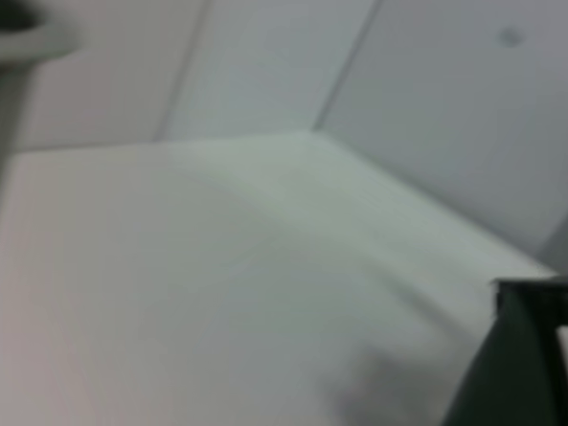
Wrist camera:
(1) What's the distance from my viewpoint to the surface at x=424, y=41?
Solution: 87.6 cm.
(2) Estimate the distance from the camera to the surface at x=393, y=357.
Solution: 51.6 cm.
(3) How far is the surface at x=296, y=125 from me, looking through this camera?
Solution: 91.6 cm.
